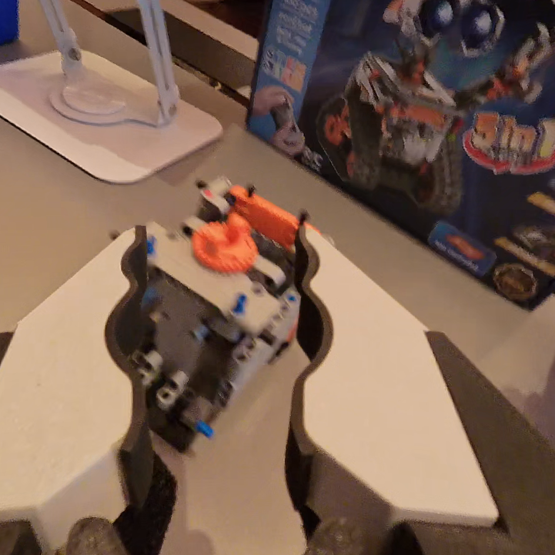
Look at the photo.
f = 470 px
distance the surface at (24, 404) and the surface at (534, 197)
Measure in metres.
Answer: approx 0.370m
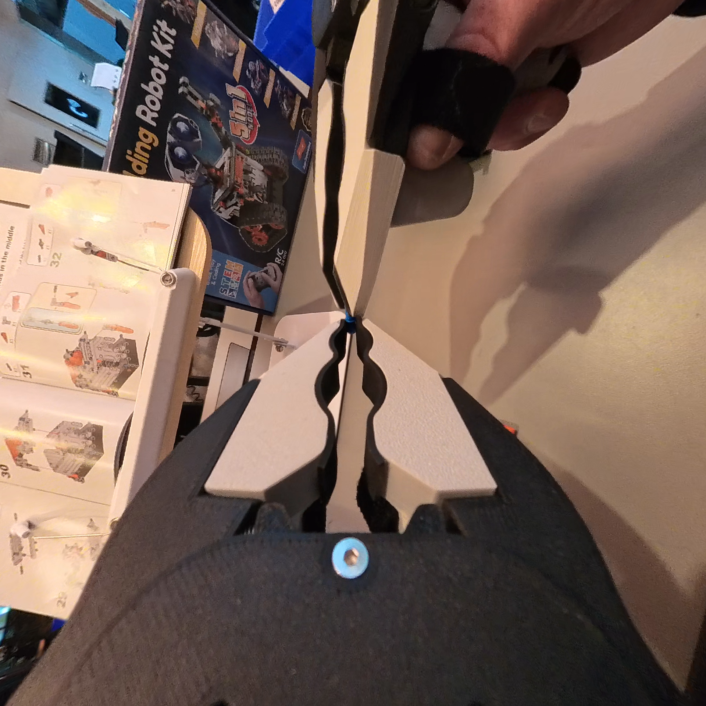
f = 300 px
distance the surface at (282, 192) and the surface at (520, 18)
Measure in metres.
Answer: approx 0.395m
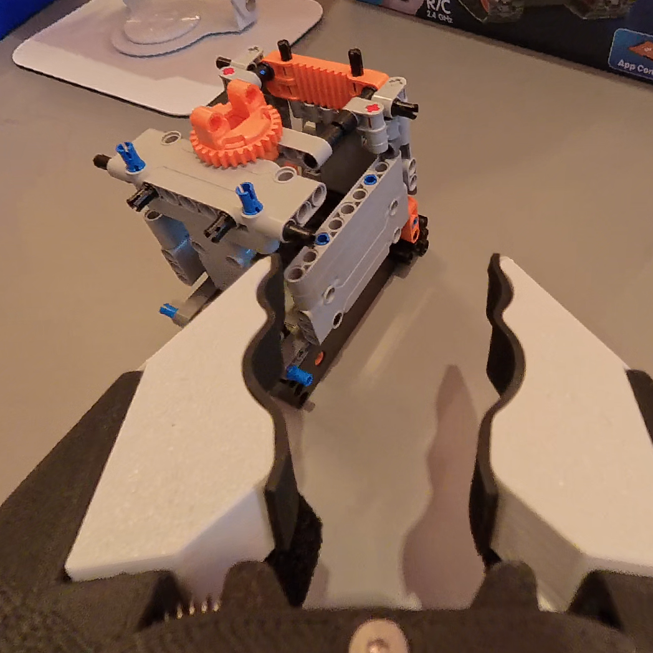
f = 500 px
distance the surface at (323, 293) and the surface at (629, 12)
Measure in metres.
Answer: approx 0.258m
